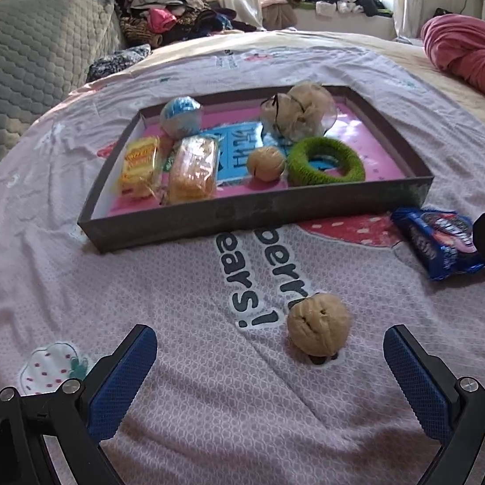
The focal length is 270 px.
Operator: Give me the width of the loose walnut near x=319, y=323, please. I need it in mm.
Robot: 34mm
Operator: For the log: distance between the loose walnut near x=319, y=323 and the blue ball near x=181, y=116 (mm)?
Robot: 249mm
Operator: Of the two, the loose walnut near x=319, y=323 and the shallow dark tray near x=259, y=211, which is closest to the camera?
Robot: The loose walnut
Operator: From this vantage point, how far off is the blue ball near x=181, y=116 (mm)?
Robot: 255mm
